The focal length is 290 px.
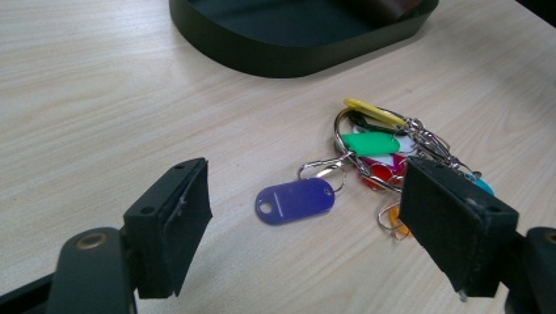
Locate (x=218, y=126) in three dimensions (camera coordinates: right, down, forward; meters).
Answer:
(-0.038, -0.019, 0.179)

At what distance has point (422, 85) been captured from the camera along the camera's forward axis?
0.261 m

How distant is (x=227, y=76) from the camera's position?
202 millimetres

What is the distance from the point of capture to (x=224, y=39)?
189 millimetres

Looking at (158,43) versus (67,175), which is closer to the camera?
(67,175)

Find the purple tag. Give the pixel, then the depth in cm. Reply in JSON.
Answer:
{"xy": [295, 199], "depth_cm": 16.0}

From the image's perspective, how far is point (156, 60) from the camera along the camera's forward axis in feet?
0.632

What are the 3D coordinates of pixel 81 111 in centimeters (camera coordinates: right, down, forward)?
(-11.1, -2.6, 16.0)

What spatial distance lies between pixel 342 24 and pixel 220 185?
21.0 cm

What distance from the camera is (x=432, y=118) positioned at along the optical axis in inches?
9.40

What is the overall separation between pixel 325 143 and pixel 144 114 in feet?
0.380

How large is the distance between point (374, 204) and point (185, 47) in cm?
17.0

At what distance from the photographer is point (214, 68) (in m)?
0.203

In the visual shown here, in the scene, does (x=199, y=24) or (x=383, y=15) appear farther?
(x=383, y=15)

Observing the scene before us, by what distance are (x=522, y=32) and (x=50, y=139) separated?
0.545 meters

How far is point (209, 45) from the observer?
19.8 cm

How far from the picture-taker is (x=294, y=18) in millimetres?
259

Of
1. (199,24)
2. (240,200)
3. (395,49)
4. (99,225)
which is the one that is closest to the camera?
(99,225)
